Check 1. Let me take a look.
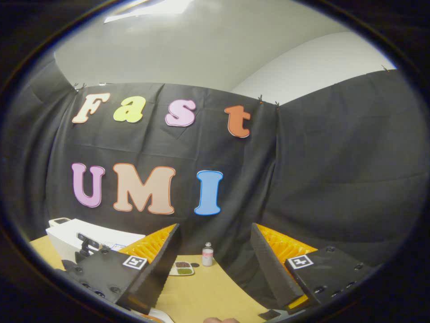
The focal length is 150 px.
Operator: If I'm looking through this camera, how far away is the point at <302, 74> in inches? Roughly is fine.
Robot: roughly 35 inches
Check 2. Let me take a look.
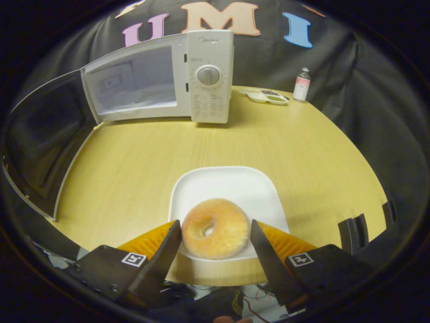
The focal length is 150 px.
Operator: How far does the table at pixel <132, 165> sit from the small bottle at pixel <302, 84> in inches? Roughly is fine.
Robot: roughly 26 inches
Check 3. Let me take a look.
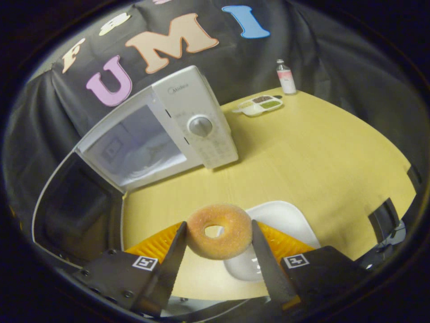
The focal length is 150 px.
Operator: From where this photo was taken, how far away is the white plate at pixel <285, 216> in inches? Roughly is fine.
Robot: roughly 8 inches
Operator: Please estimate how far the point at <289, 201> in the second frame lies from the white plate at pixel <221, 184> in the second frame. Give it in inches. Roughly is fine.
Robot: roughly 4 inches
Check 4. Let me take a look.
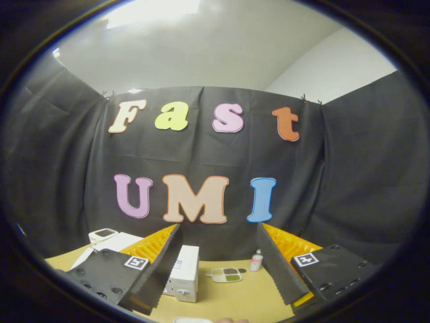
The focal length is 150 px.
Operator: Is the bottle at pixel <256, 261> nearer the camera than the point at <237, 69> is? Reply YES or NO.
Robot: YES
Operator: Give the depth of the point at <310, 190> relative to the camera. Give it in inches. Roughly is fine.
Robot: roughly 30 inches
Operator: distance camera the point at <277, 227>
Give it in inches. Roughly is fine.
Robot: roughly 29 inches
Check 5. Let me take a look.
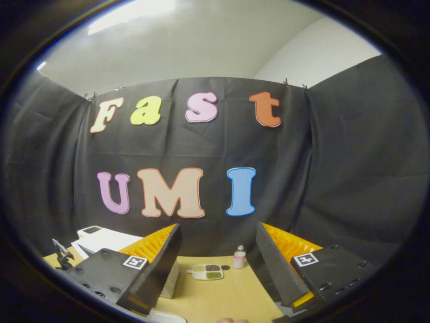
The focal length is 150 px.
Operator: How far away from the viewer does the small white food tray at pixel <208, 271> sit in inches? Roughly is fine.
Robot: roughly 21 inches
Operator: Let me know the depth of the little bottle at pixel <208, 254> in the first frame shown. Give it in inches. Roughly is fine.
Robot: roughly 24 inches
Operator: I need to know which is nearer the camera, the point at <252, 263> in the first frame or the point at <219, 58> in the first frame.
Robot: the point at <252, 263> in the first frame
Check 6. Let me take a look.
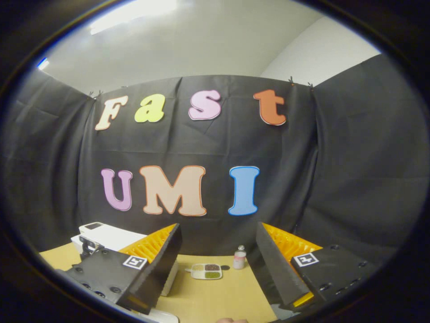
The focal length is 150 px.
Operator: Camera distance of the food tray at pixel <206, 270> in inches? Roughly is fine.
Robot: roughly 21 inches
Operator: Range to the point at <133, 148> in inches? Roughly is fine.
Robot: roughly 29 inches
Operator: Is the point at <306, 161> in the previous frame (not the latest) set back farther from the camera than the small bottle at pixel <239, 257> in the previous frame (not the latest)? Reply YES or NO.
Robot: YES
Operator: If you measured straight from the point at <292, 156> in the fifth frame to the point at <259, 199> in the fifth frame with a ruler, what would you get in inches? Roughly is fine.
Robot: roughly 13 inches
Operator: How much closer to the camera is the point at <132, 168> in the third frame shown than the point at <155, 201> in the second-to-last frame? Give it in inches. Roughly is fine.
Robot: 11 inches
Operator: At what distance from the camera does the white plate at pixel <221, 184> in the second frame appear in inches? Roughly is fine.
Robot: roughly 8 inches
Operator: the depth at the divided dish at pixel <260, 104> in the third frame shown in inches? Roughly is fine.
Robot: roughly 19 inches
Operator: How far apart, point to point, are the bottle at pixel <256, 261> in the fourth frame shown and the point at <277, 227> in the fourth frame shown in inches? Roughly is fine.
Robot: roughly 11 inches
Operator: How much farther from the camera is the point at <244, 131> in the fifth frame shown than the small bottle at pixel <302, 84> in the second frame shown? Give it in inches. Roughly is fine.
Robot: 13 inches
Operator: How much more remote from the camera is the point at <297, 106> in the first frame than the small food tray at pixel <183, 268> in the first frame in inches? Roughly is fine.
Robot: roughly 12 inches
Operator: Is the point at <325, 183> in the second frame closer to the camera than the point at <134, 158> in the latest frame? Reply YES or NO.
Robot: YES
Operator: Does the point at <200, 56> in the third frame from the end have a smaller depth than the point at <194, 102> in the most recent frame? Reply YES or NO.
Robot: NO
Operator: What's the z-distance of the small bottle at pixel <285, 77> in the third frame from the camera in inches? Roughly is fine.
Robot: roughly 17 inches
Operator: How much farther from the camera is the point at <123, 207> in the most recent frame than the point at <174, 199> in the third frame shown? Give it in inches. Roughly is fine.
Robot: 15 inches
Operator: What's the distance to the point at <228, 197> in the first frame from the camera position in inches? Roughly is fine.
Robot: roughly 34 inches
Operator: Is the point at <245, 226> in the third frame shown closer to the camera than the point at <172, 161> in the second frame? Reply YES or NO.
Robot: YES
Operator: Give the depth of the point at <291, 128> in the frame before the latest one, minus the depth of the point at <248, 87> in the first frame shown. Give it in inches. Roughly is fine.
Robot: -40 inches
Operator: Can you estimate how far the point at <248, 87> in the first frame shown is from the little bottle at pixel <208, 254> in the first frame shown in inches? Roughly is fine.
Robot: roughly 85 inches
